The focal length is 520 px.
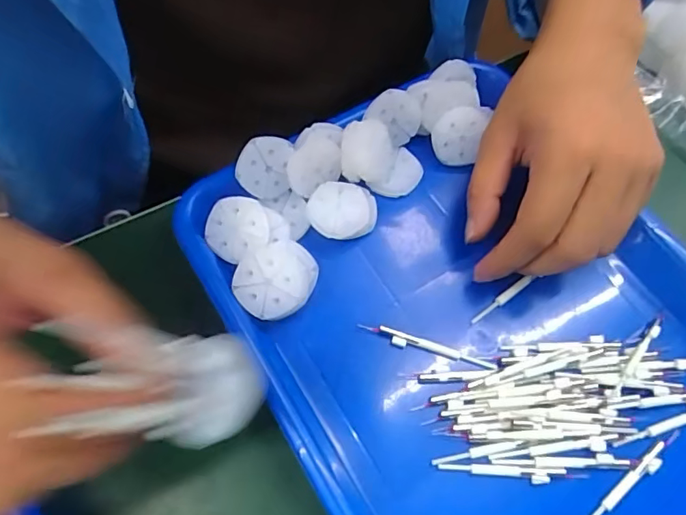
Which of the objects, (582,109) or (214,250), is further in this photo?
(214,250)

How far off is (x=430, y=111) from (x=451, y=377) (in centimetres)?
16.8

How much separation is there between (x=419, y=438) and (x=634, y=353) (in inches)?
5.20

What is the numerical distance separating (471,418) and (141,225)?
0.756 ft

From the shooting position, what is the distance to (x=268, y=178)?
12.52 inches

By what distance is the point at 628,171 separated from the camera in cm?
27.1

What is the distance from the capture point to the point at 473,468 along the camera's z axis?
273 millimetres

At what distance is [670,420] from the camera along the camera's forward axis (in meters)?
0.29

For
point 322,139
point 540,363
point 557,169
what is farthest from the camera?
point 322,139

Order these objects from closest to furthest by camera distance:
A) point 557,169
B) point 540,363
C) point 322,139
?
point 557,169 < point 540,363 < point 322,139

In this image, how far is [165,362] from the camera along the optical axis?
0.644ft

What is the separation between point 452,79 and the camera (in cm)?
34.6

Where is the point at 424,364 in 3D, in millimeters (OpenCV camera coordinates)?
(46, 60, 296)

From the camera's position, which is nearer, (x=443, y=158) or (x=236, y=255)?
(x=236, y=255)

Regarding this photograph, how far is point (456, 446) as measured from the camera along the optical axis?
27.8 centimetres

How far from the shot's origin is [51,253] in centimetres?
19.8

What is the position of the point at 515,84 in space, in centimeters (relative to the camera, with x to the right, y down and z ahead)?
(9.9, -9.9, 30.1)

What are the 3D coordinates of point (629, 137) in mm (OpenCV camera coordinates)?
(147, -62, 272)

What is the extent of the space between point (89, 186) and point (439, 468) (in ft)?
0.89

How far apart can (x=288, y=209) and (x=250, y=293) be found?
0.221 feet

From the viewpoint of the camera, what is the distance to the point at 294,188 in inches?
12.78

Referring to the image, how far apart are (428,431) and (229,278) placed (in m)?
0.14
